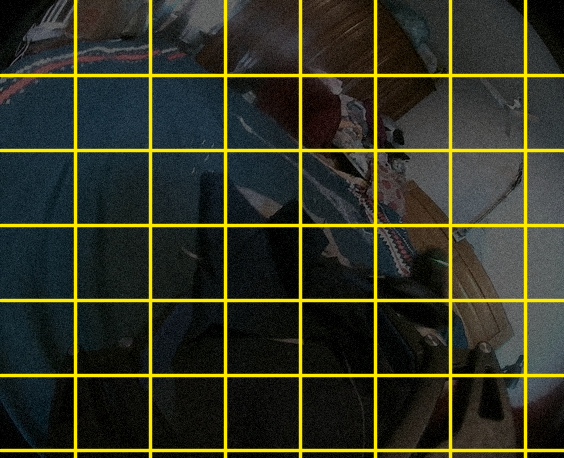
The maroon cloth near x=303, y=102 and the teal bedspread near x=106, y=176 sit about 57.2 inches from each other.
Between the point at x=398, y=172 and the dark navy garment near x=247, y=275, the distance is 72.3 inches.
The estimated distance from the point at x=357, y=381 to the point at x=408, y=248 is 37.6 inches.
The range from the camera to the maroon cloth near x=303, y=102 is 50.6 inches.
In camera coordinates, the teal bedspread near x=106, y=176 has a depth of 6.1 inches.
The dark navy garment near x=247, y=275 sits 9.6 inches from the camera.
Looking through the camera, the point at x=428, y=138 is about 63.7 inches away.
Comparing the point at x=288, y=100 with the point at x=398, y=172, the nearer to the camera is the point at x=288, y=100.
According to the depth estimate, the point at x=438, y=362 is 2.1 inches from the camera.
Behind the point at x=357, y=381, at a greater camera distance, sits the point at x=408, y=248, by 29.8 inches.
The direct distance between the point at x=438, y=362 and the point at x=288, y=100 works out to 61.0 inches.
